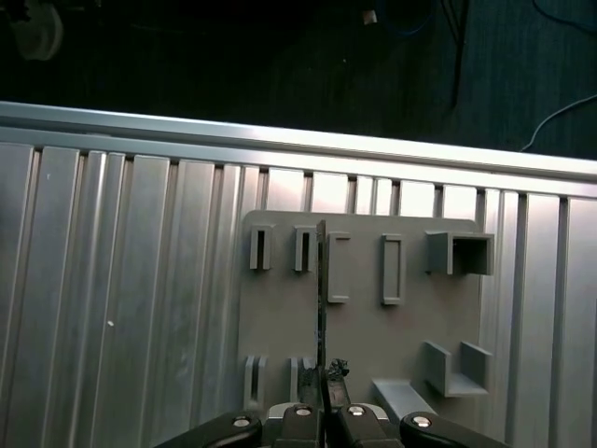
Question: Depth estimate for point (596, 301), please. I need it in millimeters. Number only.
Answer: 336

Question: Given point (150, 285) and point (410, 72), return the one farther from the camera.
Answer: point (410, 72)

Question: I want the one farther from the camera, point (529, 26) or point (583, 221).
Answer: point (529, 26)

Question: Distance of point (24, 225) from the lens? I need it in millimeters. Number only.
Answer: 313

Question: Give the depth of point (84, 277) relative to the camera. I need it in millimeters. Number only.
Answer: 313

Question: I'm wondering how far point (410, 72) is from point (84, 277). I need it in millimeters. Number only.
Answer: 1153

